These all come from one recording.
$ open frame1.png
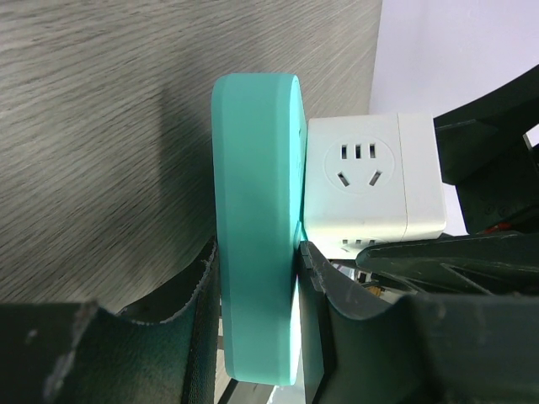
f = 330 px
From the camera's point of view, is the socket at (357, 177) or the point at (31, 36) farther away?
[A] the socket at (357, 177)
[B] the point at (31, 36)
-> A
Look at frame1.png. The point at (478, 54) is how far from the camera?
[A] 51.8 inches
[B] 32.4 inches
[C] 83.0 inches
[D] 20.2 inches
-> D
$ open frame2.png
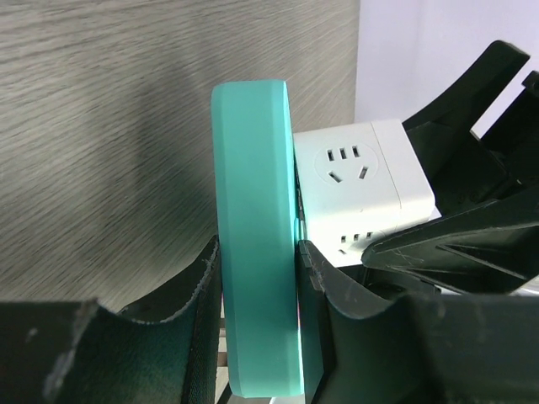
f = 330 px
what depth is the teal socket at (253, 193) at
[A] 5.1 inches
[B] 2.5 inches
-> A
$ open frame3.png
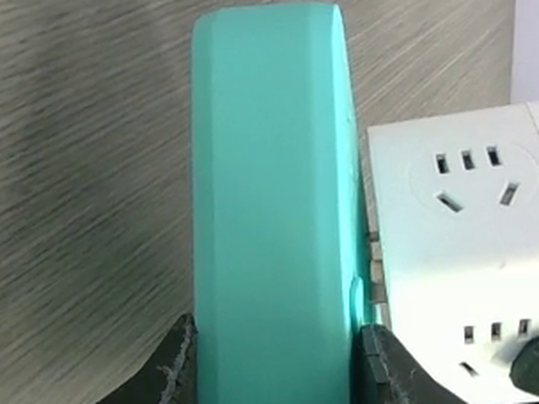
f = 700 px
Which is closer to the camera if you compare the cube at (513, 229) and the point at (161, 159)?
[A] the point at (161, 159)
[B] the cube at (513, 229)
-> B
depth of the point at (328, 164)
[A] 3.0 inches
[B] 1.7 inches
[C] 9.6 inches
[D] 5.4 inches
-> D
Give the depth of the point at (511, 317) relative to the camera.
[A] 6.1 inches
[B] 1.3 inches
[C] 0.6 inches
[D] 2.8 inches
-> A
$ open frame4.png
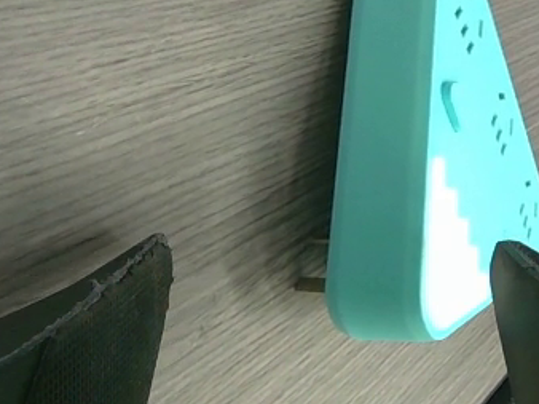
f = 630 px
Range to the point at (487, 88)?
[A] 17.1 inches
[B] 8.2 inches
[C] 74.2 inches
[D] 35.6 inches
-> B
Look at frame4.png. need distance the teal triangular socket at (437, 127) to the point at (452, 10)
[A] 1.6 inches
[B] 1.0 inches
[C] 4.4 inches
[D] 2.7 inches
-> A
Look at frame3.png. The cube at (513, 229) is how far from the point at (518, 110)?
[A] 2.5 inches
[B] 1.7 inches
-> B
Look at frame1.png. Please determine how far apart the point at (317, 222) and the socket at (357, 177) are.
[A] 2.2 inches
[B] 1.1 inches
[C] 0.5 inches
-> B
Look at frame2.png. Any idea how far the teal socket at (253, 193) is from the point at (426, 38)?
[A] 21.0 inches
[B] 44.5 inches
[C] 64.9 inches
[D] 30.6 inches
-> A
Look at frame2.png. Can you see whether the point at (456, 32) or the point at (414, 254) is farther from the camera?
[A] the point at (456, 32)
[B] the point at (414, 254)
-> A
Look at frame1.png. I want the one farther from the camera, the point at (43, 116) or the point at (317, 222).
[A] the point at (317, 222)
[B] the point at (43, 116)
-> A
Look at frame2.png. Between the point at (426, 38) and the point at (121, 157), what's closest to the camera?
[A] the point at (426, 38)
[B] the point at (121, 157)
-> B
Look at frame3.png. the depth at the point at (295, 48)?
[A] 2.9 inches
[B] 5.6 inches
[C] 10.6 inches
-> B
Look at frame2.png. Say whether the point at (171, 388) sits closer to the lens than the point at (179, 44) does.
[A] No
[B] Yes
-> B
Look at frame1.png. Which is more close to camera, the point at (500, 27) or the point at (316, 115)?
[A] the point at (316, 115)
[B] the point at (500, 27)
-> A
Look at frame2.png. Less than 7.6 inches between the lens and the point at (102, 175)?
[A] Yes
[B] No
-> A
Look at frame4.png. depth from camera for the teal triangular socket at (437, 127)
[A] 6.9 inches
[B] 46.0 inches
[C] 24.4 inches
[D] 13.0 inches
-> A
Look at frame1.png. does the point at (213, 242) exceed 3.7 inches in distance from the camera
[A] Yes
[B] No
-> A
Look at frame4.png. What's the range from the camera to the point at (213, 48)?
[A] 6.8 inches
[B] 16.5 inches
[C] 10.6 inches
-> A
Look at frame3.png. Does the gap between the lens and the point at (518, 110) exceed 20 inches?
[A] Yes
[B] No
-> B
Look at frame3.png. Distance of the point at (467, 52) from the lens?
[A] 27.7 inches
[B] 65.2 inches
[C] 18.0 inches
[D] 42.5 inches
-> C
